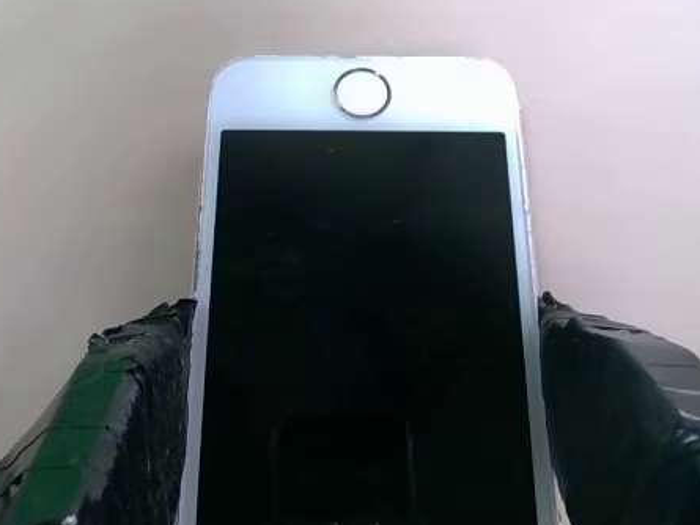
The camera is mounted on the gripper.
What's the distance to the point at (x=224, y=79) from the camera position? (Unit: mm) Approximately 110 millimeters
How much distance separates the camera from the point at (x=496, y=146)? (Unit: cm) Approximately 10.8 centimeters
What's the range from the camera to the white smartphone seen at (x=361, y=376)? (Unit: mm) Approximately 92 millimeters
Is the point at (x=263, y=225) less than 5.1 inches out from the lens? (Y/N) Y
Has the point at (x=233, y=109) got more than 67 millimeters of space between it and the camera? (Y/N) Y
